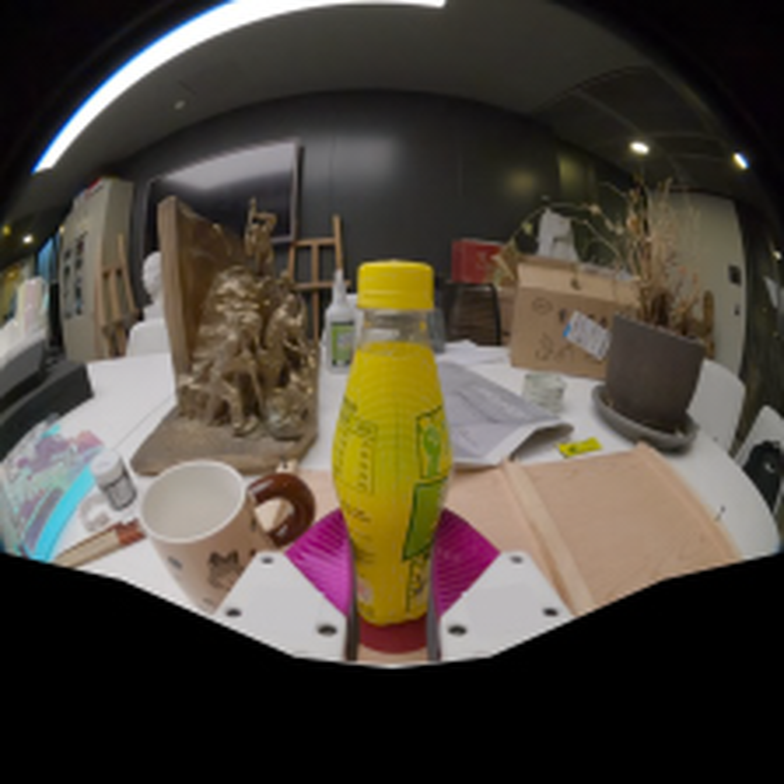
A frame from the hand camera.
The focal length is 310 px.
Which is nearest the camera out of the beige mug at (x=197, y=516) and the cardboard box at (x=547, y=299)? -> beige mug
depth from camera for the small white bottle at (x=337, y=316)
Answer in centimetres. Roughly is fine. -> 65
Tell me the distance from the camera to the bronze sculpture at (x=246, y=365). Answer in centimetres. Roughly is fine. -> 37
